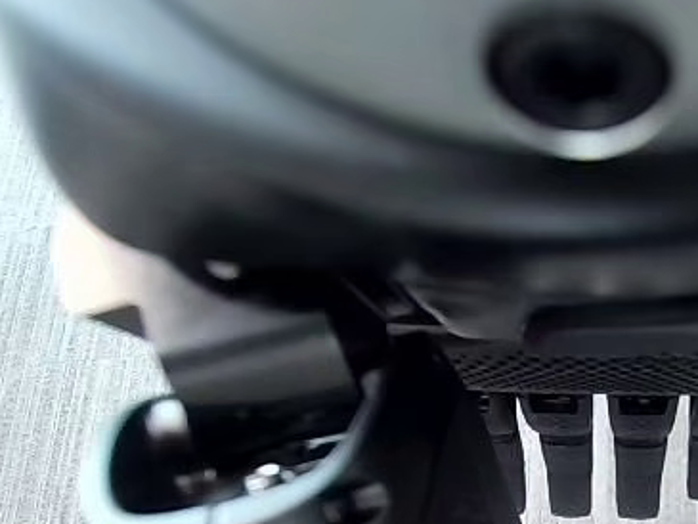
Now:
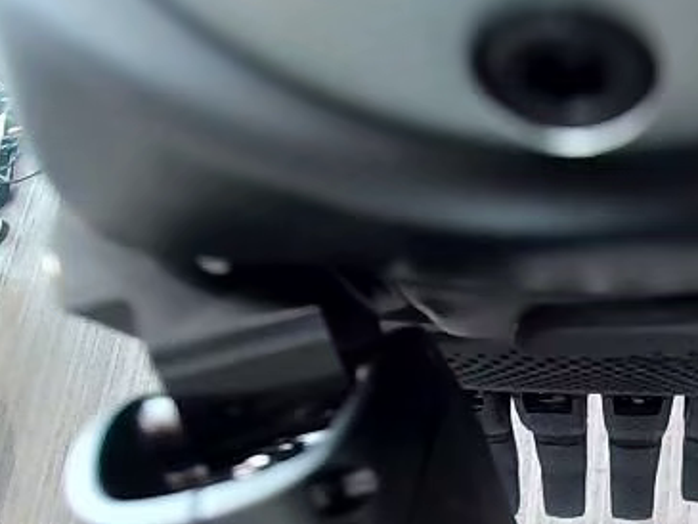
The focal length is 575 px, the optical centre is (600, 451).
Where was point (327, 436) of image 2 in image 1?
moved
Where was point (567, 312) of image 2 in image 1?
on the gripper
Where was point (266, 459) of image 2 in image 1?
moved
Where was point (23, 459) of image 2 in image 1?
out of view
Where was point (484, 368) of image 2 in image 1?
on the gripper
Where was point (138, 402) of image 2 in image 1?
on the gripper
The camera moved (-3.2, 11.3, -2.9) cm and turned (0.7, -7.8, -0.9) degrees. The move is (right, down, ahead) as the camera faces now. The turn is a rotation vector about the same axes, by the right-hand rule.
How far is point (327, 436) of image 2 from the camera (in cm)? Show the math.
In image 1: it moved, so can't triangulate
Estimated depth ≈ 5.5 cm
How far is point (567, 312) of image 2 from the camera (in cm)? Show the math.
In image 1: it moves with the camera, so can't triangulate
Estimated depth ≈ 6.2 cm
